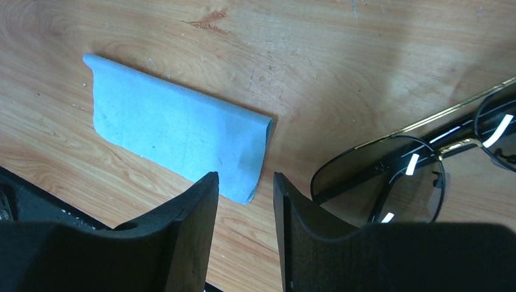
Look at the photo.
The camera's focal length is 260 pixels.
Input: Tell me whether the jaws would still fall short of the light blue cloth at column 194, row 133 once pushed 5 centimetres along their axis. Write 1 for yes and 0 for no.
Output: 0
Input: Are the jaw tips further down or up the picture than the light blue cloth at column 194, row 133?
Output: down
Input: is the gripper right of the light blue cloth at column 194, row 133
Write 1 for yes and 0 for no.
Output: 1
